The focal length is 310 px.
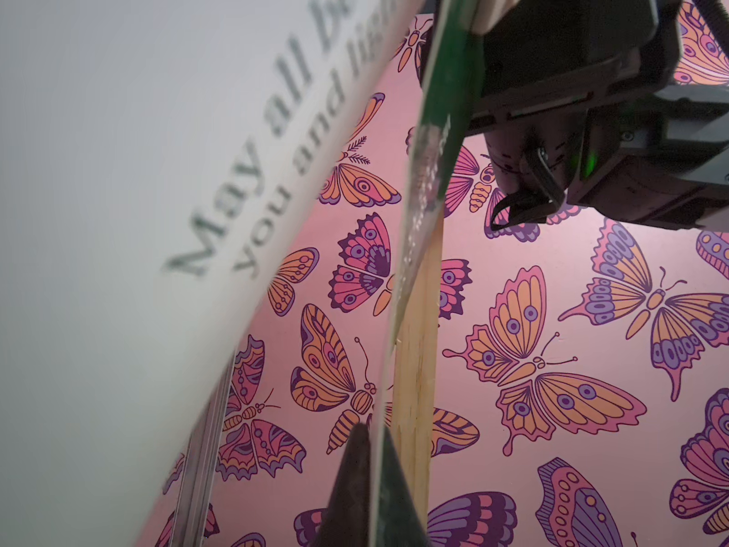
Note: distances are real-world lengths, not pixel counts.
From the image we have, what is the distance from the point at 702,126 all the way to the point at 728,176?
0.028 meters

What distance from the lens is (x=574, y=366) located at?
17.23 inches

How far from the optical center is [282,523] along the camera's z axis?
0.488 metres

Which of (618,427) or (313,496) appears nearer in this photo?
(618,427)

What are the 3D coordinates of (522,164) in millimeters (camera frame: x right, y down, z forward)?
(90, -59, 172)

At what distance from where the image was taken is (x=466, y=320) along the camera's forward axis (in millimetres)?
480

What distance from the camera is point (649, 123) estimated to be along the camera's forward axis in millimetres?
164

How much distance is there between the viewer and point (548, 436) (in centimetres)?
43.0

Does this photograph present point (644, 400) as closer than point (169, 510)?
Yes

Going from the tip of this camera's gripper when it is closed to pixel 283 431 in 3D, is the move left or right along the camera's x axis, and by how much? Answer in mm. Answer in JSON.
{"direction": "left", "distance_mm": 135}

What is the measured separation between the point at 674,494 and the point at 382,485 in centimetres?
55.7

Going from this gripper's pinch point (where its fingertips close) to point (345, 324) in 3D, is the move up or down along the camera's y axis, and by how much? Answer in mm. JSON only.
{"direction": "down", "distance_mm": 31}

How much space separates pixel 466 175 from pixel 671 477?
1.580 feet

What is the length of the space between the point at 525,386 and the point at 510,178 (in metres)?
0.360

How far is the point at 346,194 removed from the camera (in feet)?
1.834

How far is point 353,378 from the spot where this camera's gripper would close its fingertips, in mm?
420

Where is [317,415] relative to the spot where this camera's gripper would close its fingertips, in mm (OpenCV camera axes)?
(-78, 166, 408)

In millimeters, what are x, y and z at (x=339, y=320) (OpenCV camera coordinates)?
(-42, 74, 523)

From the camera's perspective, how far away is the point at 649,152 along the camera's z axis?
0.164 metres

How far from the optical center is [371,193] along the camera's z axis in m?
0.549

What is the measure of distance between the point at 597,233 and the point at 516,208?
342mm

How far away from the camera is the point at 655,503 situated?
1.288 ft

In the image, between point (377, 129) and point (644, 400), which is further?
point (377, 129)

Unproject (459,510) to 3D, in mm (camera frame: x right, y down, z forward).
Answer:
(136, 316, 439)

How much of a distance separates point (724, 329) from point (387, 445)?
58.5cm
